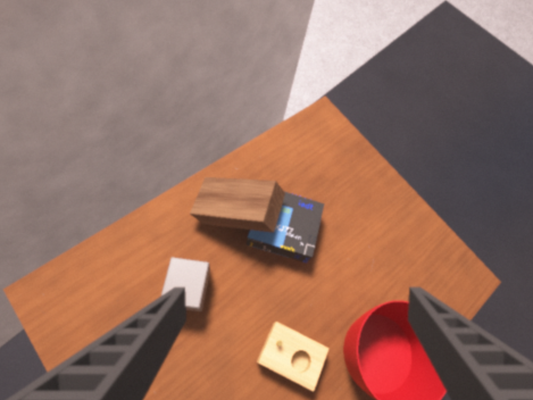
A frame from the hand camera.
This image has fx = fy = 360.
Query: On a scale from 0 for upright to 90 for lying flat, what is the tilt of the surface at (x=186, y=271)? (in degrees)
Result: 90
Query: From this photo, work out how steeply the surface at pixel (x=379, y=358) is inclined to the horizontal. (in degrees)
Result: 0
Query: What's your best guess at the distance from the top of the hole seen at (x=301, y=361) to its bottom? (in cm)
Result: 1.5
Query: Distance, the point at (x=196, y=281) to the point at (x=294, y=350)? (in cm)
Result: 12.2
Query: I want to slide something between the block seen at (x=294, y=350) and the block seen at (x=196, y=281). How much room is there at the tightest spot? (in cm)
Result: 7.5
